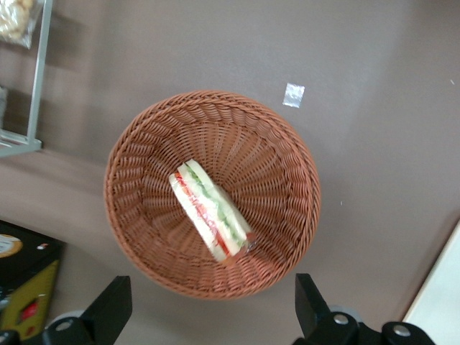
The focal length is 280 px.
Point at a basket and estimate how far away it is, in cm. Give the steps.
Pixel: (144, 151)
Endpoints: (104, 194), (320, 194)
Size in the image = 320 − 104 = 216 px
Actual size ≈ 29.2 cm
Depth = focal length × actual size / size in the image = 280 × 29.2 / 216 = 37.9 cm
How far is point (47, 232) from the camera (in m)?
0.462
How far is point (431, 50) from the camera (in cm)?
37.5
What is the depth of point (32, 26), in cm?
33.7
